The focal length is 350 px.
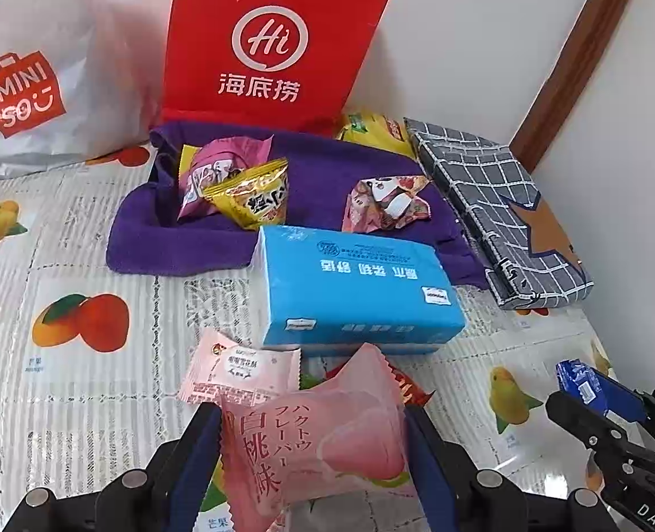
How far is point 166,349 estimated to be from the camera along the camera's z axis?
226mm

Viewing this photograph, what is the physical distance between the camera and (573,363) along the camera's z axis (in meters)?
0.172

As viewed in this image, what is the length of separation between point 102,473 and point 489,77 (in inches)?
30.50

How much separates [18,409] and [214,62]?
1.262 ft

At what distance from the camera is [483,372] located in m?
0.304

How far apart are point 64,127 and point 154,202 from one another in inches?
6.68

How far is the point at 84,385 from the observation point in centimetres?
18.6

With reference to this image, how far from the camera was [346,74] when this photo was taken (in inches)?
15.21

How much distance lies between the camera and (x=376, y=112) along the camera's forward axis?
1.872 feet

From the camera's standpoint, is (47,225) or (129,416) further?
(47,225)

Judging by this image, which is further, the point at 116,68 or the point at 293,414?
the point at 116,68

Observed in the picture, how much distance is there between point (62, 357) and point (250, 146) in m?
0.258

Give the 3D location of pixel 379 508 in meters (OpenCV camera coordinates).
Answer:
(0.036, 0.156, 0.189)

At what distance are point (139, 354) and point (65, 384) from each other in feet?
0.197

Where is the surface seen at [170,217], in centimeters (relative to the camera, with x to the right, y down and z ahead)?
(-14.1, -4.8, 29.8)

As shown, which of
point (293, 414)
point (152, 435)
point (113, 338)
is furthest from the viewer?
point (113, 338)

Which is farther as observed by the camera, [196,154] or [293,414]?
[196,154]

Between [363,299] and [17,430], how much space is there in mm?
258

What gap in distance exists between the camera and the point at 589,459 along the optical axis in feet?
0.882

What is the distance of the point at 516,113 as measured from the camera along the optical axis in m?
0.629

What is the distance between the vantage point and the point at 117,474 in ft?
0.512

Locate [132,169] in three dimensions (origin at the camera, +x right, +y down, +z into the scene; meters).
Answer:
(-0.219, -0.119, 0.351)

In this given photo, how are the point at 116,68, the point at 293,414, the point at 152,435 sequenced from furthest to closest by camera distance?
1. the point at 116,68
2. the point at 152,435
3. the point at 293,414
